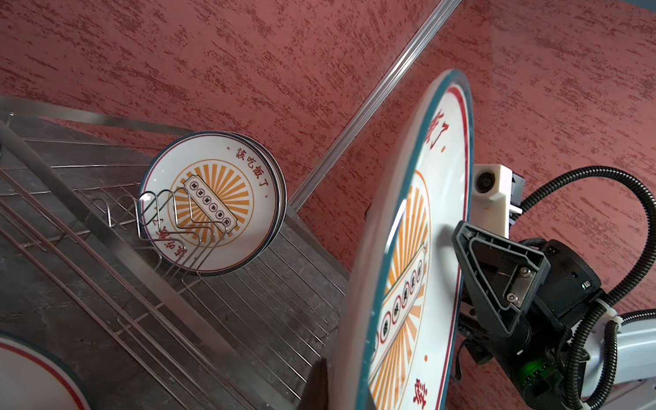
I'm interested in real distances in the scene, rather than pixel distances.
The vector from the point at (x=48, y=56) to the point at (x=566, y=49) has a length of 105.9 cm.
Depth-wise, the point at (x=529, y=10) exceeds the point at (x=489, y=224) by 51.9 cm.
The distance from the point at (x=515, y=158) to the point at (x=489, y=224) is 59.3 cm.
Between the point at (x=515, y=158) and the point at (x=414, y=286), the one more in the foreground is the point at (x=414, y=286).
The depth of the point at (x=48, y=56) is 44.0 cm.
